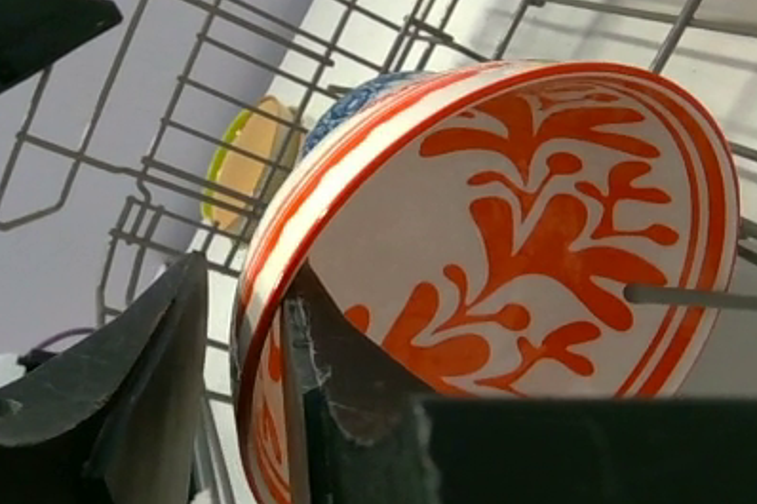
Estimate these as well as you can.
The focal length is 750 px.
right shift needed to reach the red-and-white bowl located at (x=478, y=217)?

Yes.

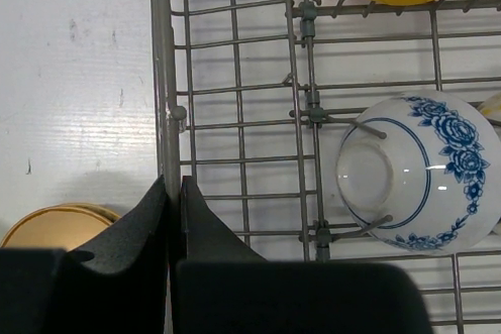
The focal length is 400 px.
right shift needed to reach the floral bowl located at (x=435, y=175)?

Yes.

